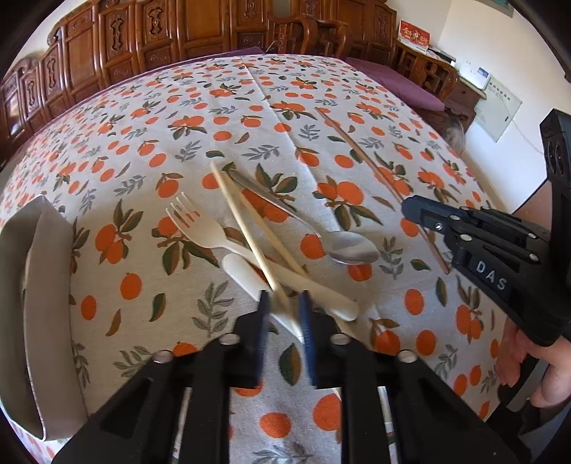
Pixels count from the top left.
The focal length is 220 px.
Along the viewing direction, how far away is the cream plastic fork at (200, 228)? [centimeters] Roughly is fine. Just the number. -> 16
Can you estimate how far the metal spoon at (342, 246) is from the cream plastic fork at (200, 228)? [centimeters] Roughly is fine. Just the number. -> 11
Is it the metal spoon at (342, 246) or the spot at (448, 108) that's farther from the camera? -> spot at (448, 108)
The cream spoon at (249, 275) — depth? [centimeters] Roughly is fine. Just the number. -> 14
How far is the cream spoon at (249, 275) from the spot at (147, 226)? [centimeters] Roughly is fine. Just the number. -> 10
